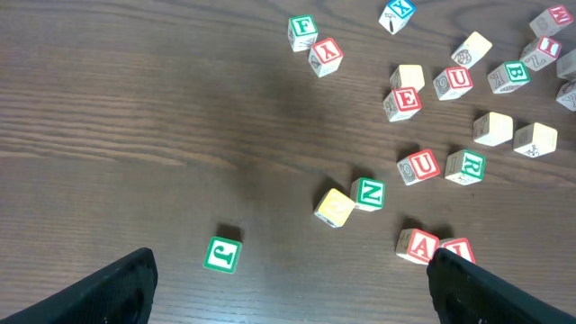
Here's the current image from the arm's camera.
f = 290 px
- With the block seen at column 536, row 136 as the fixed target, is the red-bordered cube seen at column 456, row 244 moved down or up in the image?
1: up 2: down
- 1
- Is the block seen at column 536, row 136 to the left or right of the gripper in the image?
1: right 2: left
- 1
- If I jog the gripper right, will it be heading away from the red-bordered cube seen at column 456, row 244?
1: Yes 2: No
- 2
